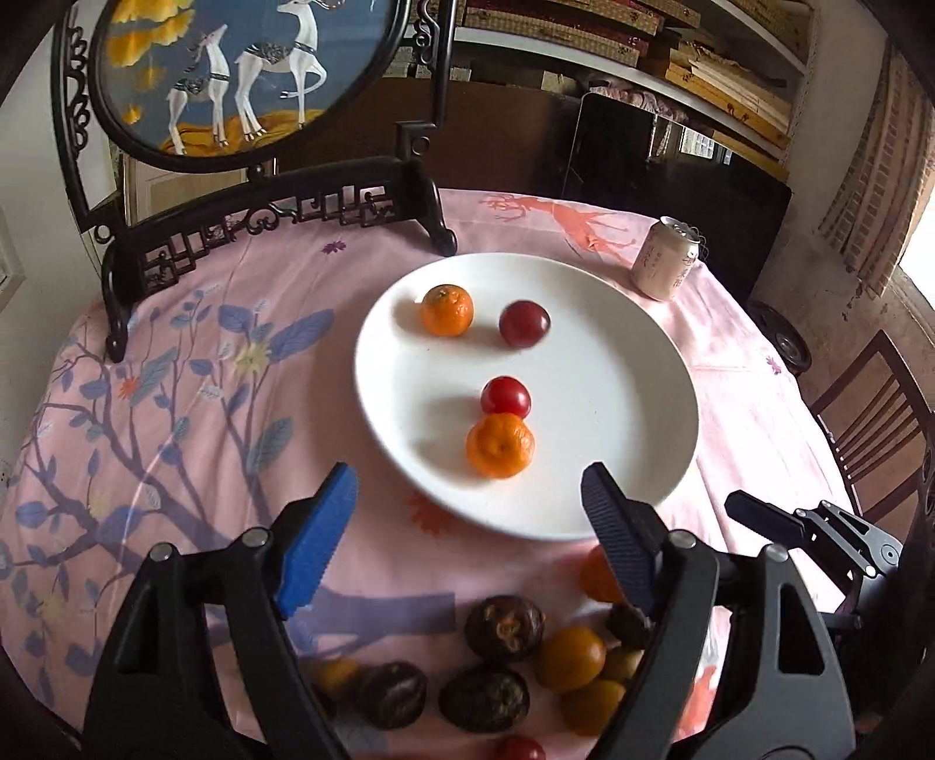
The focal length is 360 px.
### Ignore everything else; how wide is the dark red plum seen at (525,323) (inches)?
Somewhere near 1.5 inches.

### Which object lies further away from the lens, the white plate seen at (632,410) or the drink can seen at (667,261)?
It's the drink can.

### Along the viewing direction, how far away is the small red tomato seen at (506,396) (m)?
Depth: 0.216 metres.

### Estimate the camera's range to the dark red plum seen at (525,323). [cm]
The dark red plum seen at (525,323) sits about 26.1 centimetres away.

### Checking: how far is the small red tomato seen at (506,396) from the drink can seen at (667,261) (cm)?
Close to 27.0 centimetres.

